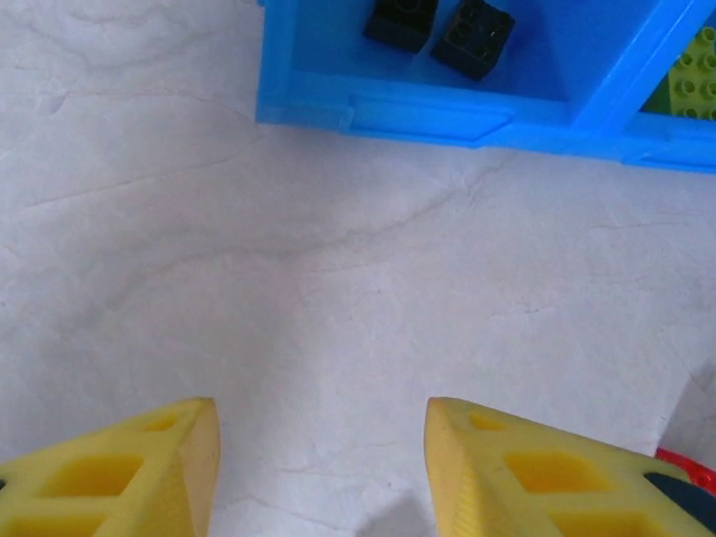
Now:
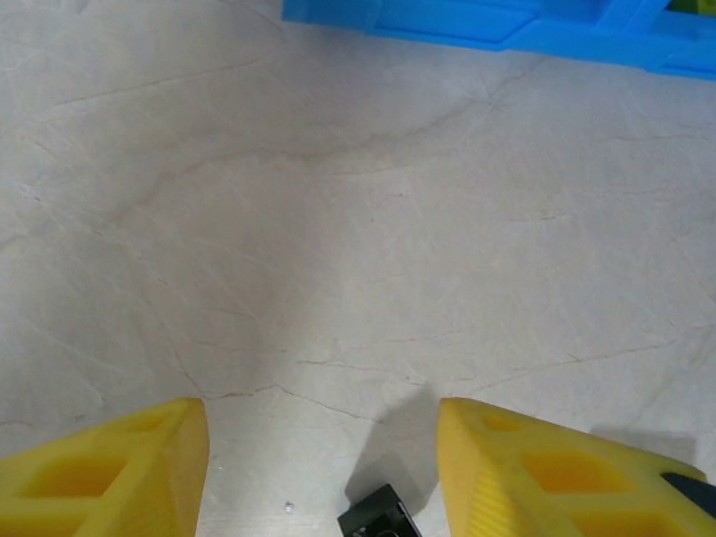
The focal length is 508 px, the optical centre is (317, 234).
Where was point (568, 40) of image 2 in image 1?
[543, 140]
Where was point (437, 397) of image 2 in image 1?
[420, 504]
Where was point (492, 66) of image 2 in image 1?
[470, 157]
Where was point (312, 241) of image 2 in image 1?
[288, 342]
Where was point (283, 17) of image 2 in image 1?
[257, 119]
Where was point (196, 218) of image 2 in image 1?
[168, 320]
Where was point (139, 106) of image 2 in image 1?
[112, 206]
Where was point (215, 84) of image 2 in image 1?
[189, 182]
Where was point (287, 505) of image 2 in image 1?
out of view
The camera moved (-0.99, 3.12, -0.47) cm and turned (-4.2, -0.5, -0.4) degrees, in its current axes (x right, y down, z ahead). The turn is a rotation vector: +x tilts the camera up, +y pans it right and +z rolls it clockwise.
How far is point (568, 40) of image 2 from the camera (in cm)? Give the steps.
Same point in image 1: (543, 140)
Lens distortion: small
Corrected for the turn = (543, 140) rotated by (4.2, 0.5, 0.4) degrees = (553, 102)
Disparity in y = 102 - 40 = 62 px
Pixels from centre = 102 - 234 = -132 px
Depth = (focal length * move down - pixels from centre * move ahead) / disparity = (508 * 3.12 - (-132) * (-0.47)) / 62 = (1584.96 - 62.04) / 62 = 1522.92 / 62 = 24.6 cm
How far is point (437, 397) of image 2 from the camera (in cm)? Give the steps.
Same point in image 1: (420, 504)
Lens distortion: small
Corrected for the turn = (420, 504) rotated by (4.2, 0.5, 0.4) degrees = (419, 459)
Disparity in y = 459 - 397 = 62 px
Pixels from centre = 459 - 234 = 225 px
Depth = (focal length * move down - pixels from centre * move ahead) / disparity = (508 * 3.12 - 225 * (-0.47)) / 62 = (1584.96 - (-105.75)) / 62 = 1690.71 / 62 = 27.3 cm
